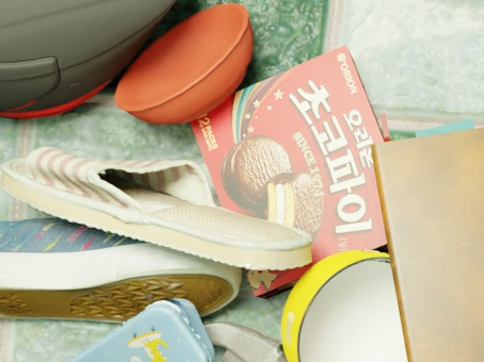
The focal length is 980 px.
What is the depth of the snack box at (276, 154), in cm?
75.4
